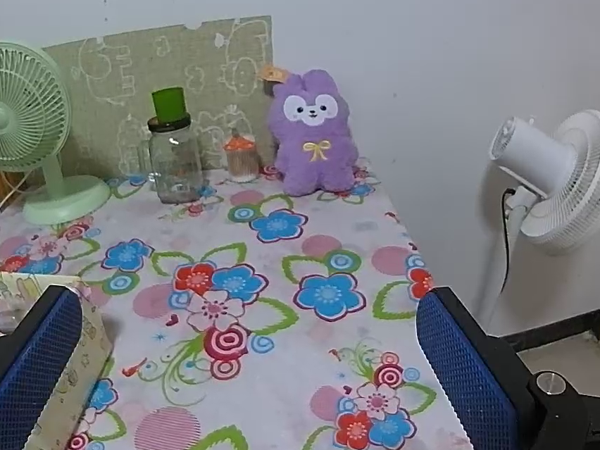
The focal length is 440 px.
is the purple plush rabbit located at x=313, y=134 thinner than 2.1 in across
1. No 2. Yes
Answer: 1
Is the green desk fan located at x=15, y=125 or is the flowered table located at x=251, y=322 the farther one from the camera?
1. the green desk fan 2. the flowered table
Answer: 1
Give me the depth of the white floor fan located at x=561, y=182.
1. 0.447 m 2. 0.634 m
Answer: 2
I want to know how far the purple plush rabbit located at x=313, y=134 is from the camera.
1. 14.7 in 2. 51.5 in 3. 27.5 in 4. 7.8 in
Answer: 3
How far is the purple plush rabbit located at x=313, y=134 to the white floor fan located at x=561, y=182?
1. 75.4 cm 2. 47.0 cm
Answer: 2
